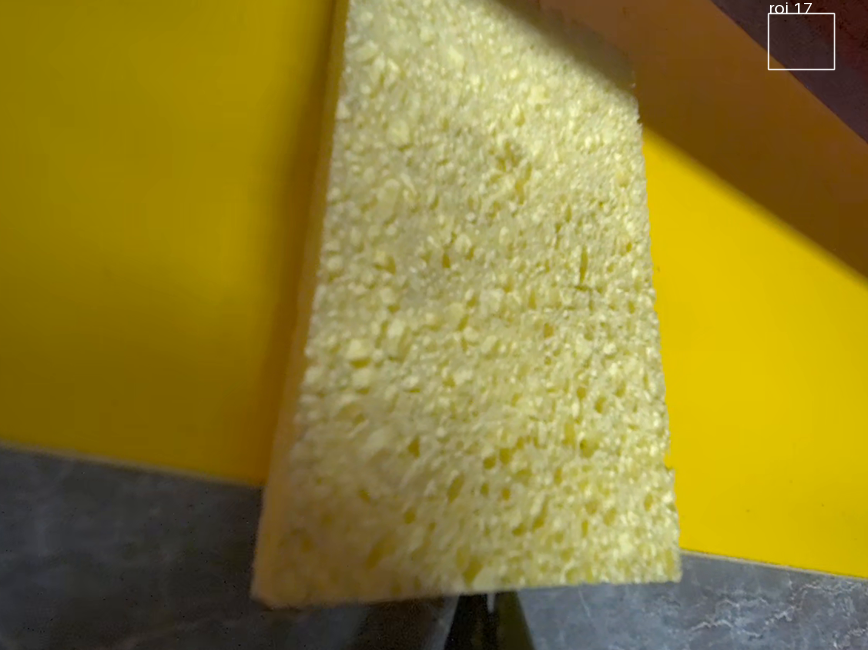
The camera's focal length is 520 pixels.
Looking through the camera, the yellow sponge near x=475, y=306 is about 9.1cm away.
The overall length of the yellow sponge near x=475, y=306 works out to 11.4cm.
